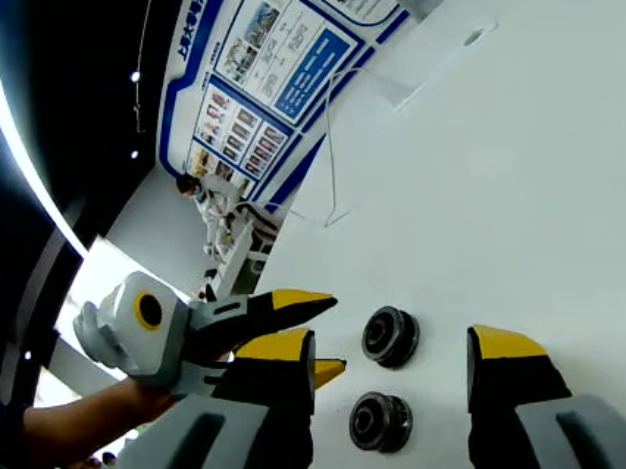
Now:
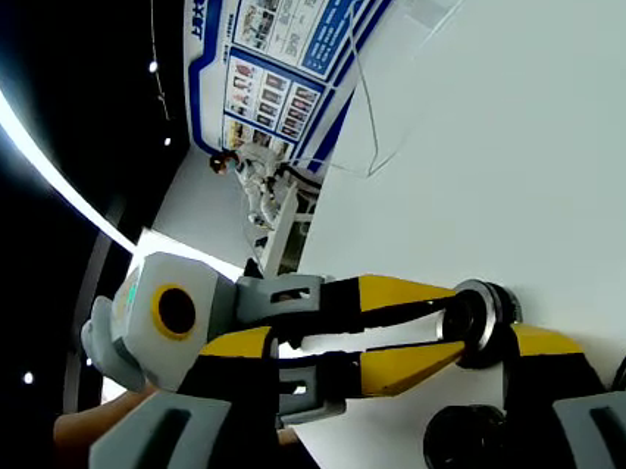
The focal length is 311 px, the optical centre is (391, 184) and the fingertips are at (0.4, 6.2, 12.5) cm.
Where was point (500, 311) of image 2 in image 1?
[406, 327]
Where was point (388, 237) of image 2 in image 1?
[337, 279]
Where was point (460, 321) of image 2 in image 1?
[376, 333]
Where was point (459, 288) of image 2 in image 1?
[379, 311]
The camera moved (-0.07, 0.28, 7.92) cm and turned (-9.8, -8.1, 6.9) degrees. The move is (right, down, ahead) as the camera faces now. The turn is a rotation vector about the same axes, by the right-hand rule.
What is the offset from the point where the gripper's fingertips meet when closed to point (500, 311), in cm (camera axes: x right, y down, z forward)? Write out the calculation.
Match in image 1: (406, 327)
Lens distortion: large, but it mostly cancels out here
Corrected for the turn = (406, 327) rotated by (9.8, 8.1, -6.9) degrees = (462, 264)
Disparity in y = 264 - 311 = -47 px
Pixels from centre = 264 - 184 = 80 px
Depth = (focal length · move down - pixels from centre · move ahead) / disparity = (311 · 0.28 - 80 · 7.92) / (-47) = (87.08 - 633.6) / (-47) = -546.52 / (-47) = 11.6 cm
Right of the camera ≈ 4.5 cm
Down from the camera ≈ 5.3 cm
Offset = (right, down, depth) - fingertips = (4.5, 5.3, 11.6) - (0.4, 6.2, 12.5) = (4.1, -0.9, -0.9) cm
Between the fingers? maybe
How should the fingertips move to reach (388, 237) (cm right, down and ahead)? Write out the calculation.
Match in image 1: (337, 279)
Lens distortion: too large to triangulate
Depth ≈ 30.4 cm
Right of the camera = (x - centre x) · depth / focal length = (388 - 391) · 30.4 / 311 = -0.3 cm
Down from the camera = (y - centre y) · depth / focal length = (237 - 184) · 30.4 / 311 = 5.2 cm
Offset = (right, down, depth) - fingertips = (-0.3, 5.2, 30.4) - (0.4, 6.2, 12.5) = (-0.7, -1.0, 17.9) cm
Between the fingers? no
